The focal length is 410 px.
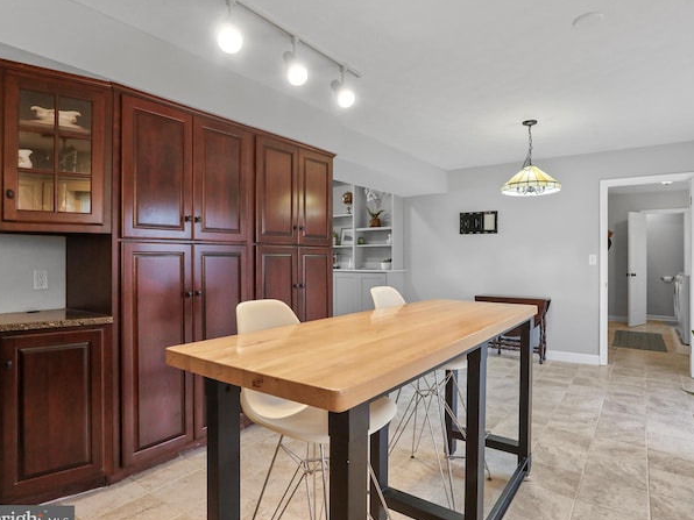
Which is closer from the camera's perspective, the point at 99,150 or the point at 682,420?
the point at 99,150

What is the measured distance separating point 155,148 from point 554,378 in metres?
4.10

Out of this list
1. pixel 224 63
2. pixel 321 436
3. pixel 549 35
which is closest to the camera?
pixel 321 436

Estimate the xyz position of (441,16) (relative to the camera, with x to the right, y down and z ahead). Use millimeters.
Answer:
(486, -1243, 2069)

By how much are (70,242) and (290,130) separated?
5.43 feet

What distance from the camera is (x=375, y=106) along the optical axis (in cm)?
331

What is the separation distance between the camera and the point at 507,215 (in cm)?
524

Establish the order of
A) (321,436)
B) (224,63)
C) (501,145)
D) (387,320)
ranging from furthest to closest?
(501,145), (224,63), (387,320), (321,436)

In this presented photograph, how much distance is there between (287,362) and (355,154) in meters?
3.23

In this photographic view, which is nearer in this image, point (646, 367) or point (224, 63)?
point (224, 63)

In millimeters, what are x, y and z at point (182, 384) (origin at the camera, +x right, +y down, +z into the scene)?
(-987, 748, 2492)

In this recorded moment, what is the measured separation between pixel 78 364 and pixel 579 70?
3408 millimetres

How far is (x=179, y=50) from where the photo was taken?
95.9 inches

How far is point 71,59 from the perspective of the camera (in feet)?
6.71

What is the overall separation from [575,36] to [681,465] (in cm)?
254

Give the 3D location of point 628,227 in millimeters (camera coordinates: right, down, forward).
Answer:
(4947, -574, 7084)

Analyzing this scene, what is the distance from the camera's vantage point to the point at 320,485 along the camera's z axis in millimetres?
2225

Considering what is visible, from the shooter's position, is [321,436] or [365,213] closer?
[321,436]

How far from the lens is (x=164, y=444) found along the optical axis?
2.40m

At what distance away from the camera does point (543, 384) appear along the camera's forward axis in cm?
394

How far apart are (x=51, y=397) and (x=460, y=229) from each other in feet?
15.7

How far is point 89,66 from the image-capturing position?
209cm

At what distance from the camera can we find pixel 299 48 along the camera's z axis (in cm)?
238
